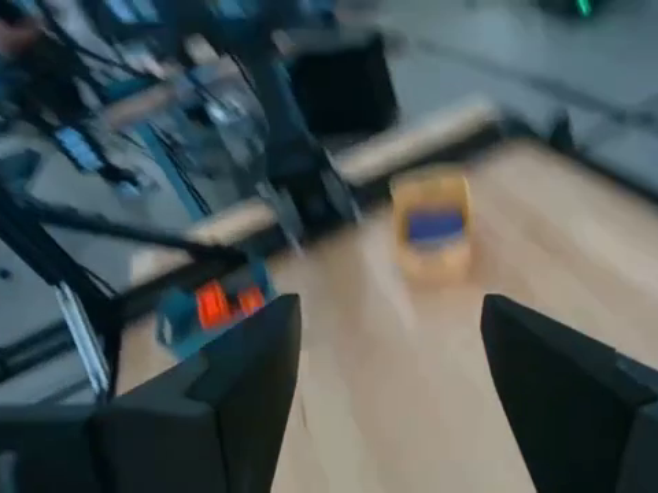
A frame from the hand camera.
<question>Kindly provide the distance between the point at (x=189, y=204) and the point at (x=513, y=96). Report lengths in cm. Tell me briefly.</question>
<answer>I'd say 187 centimeters.</answer>
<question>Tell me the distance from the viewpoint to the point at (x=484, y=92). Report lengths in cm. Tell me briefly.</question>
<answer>About 262 centimeters.</answer>
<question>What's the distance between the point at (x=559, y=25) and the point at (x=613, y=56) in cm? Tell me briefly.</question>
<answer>roughly 72 centimeters</answer>
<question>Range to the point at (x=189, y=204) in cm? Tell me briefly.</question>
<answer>It's 199 centimeters away.</answer>
